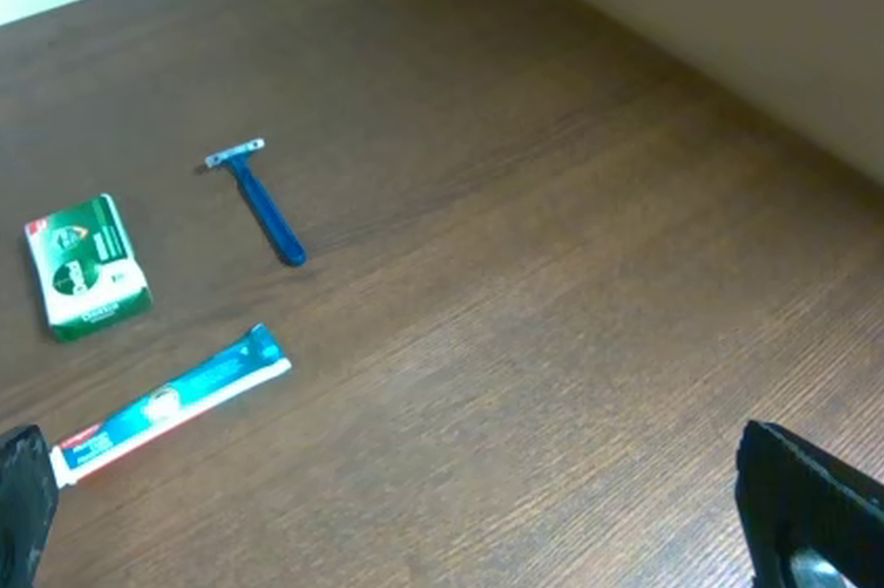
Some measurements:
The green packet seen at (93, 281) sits 40 cm from the camera.
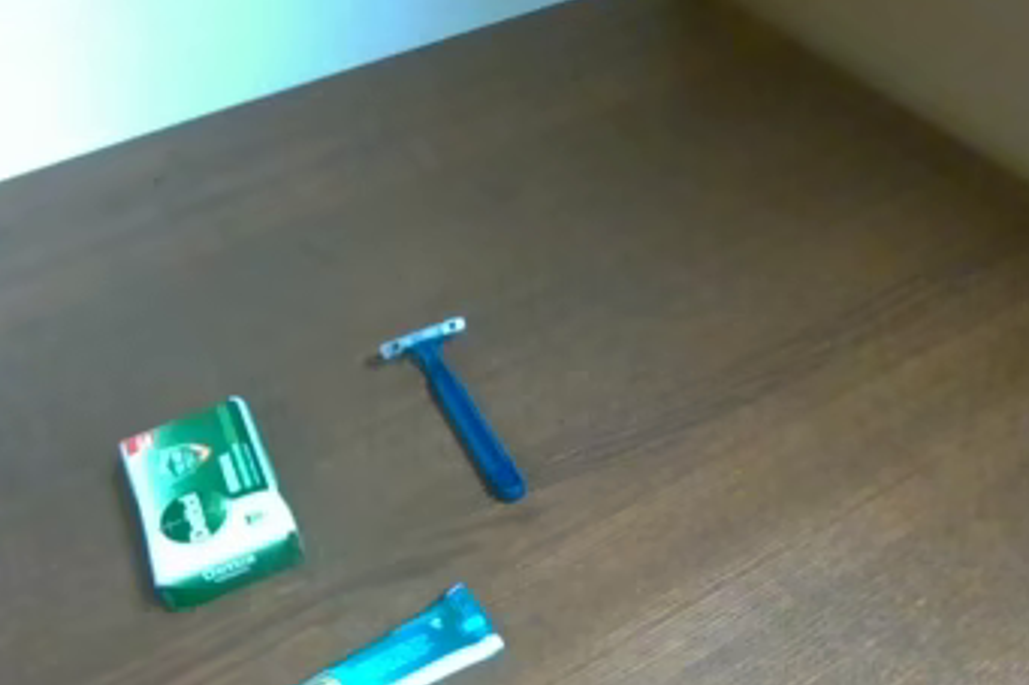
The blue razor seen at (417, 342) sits 50 cm from the camera.
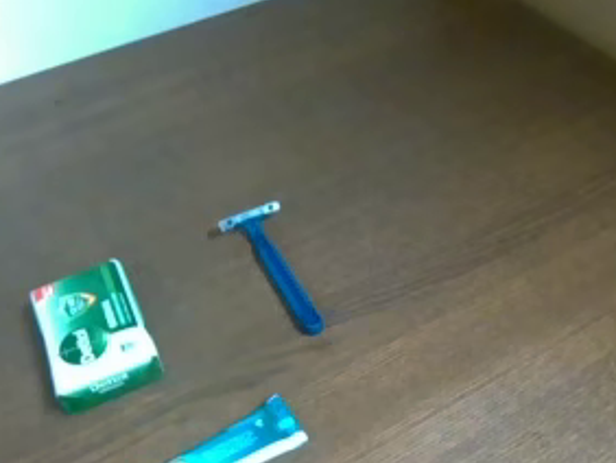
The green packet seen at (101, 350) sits 40 cm from the camera.
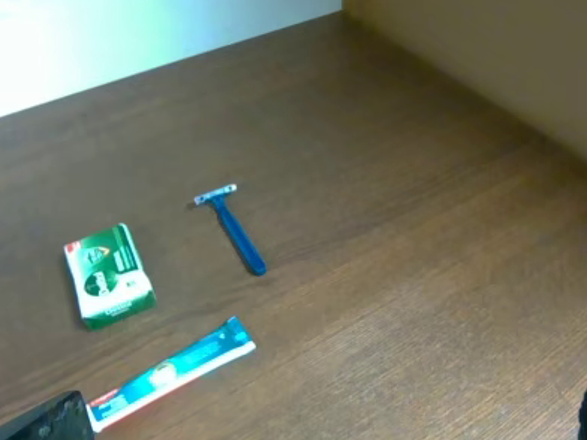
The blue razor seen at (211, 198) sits 50 cm from the camera.
